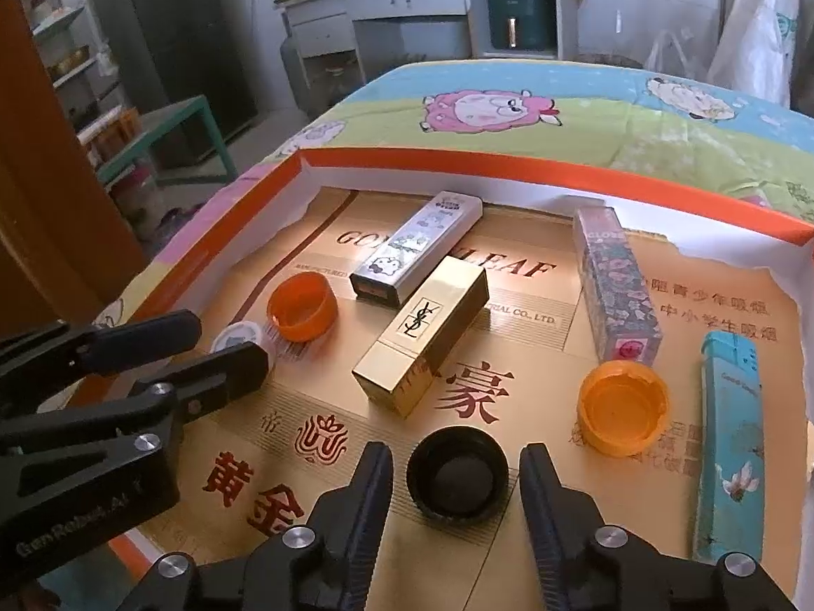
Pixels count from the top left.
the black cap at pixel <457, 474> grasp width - 2.9 cm
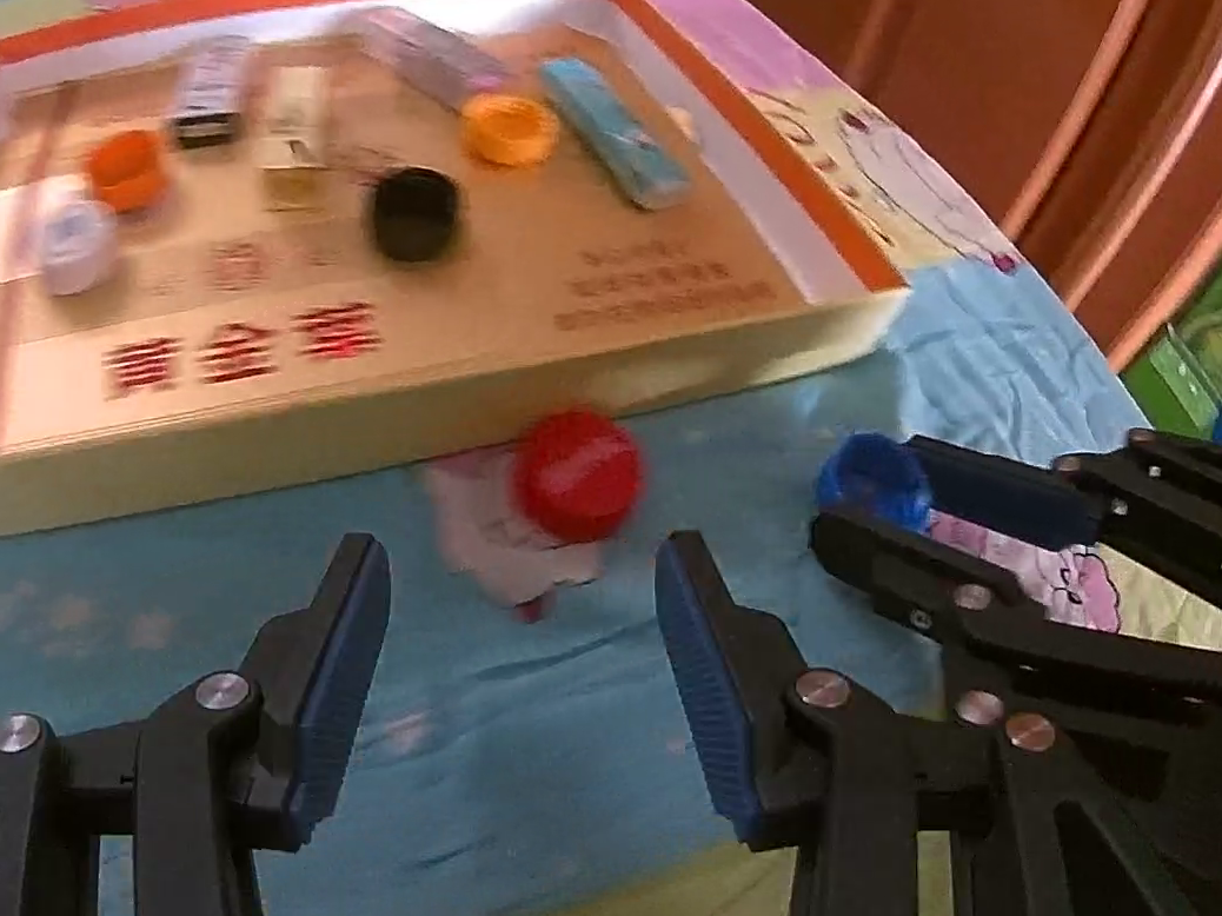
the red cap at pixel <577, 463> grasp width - 3.0 cm
